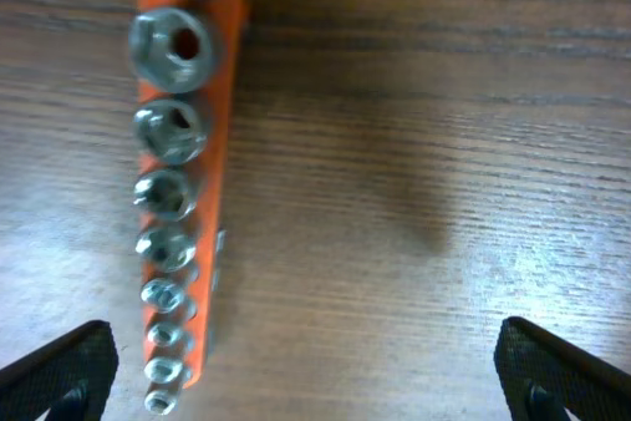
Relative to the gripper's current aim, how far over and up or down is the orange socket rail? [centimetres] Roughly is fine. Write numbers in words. Left: one centimetre / up: seven centimetres
